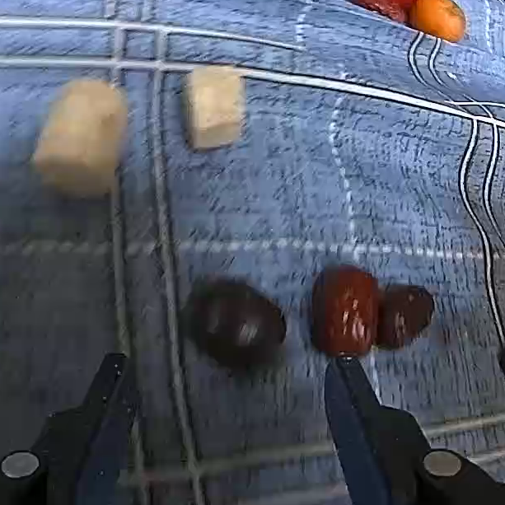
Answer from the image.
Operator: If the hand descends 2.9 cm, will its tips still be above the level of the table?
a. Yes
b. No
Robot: b
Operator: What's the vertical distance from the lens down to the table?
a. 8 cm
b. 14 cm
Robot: b
